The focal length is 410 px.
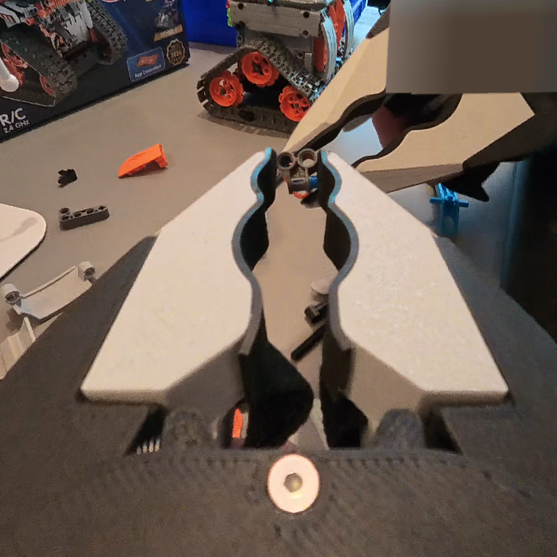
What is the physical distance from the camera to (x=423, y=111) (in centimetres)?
19.0

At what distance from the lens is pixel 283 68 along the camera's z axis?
340 millimetres

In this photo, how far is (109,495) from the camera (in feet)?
0.18

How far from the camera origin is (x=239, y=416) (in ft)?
0.65

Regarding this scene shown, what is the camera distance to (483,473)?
0.179ft

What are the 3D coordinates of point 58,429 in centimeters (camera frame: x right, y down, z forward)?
(-3.1, 2.0, 6.5)

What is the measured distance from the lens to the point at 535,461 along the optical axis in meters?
0.06

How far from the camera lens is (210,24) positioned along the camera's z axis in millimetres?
529

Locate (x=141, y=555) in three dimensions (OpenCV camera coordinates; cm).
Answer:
(-1.4, 2.8, 5.1)

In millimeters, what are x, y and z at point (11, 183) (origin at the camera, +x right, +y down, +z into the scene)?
(-211, -79, 328)

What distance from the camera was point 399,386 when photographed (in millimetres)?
68

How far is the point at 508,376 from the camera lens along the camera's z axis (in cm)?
6.8
